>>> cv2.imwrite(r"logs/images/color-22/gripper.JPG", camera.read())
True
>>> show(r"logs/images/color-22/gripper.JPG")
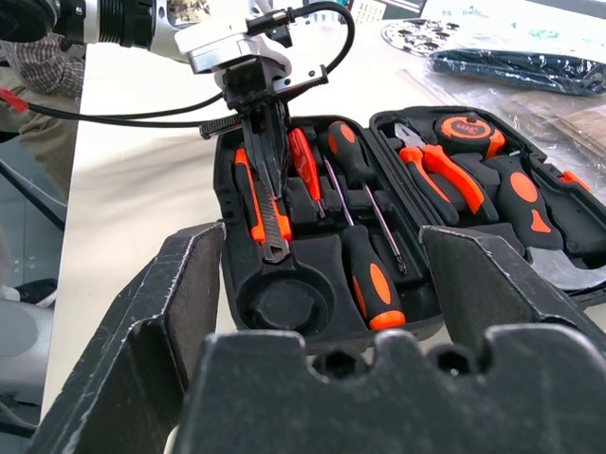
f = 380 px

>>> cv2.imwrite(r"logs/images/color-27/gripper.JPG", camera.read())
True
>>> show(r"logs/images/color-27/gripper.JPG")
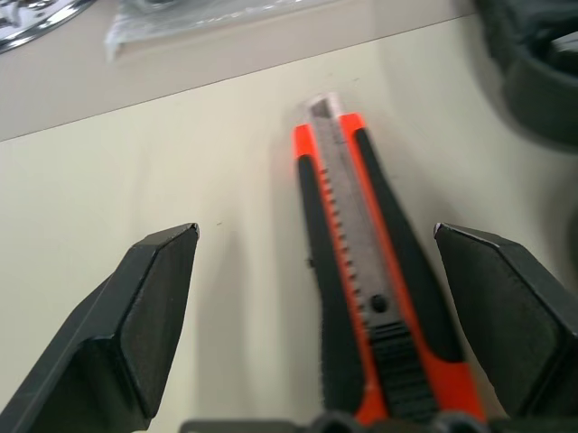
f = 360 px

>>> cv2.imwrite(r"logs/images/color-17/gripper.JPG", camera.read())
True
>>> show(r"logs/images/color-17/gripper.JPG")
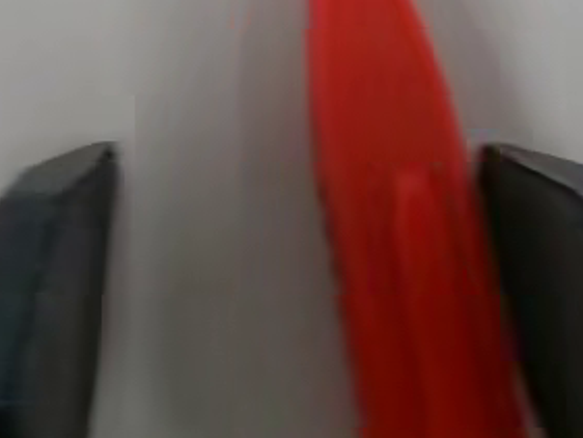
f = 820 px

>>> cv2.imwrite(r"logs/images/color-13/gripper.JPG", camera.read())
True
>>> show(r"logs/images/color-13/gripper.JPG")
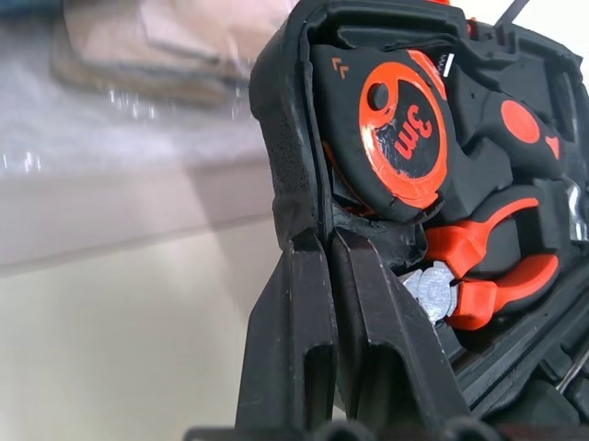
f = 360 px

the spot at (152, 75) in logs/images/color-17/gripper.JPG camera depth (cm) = 10.8
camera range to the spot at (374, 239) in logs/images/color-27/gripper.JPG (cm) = 11.3
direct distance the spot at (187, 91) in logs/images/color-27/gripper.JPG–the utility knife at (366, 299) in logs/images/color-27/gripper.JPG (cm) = 15.8
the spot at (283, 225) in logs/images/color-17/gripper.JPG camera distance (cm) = 10.2
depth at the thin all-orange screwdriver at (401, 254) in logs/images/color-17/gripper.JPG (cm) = 9.5
